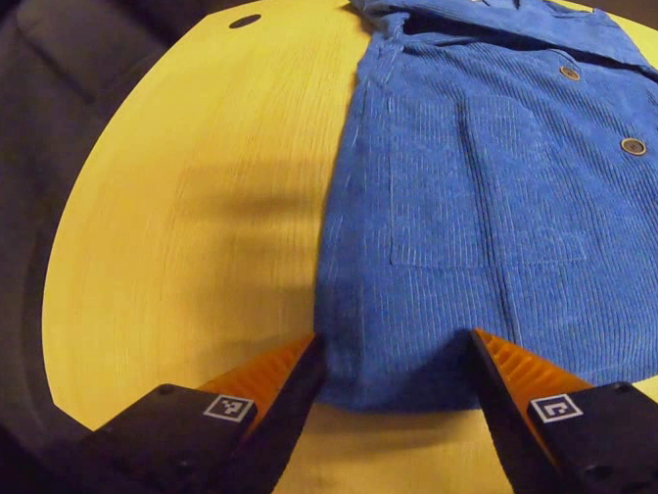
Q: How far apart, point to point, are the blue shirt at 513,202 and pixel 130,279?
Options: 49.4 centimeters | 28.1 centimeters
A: 28.1 centimeters
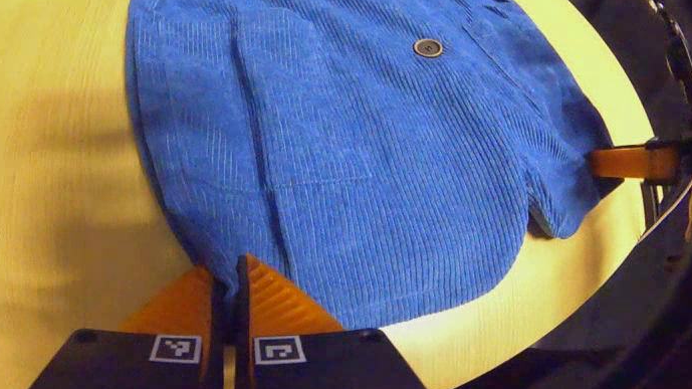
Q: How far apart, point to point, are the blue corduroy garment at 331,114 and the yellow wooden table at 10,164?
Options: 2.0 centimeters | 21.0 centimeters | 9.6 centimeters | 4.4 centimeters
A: 21.0 centimeters
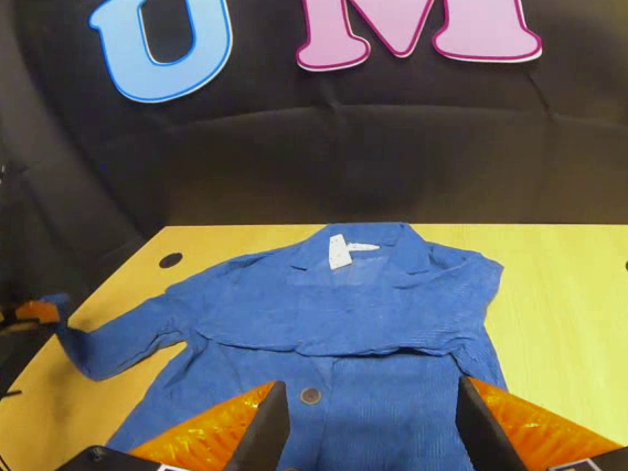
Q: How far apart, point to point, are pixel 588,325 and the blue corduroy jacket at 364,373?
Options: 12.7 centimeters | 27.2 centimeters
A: 27.2 centimeters
